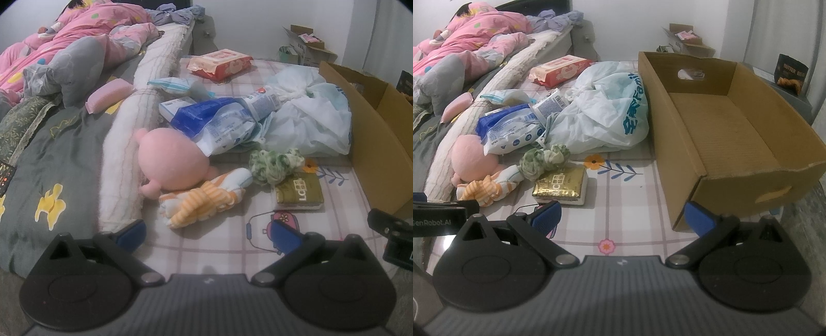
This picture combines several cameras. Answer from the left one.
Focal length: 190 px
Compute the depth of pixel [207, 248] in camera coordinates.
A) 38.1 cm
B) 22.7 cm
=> B
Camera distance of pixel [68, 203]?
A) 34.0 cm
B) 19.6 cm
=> B
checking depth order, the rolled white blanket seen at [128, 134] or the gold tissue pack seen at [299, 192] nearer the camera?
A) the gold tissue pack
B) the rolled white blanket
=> A
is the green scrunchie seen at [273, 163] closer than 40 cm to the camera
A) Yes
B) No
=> A
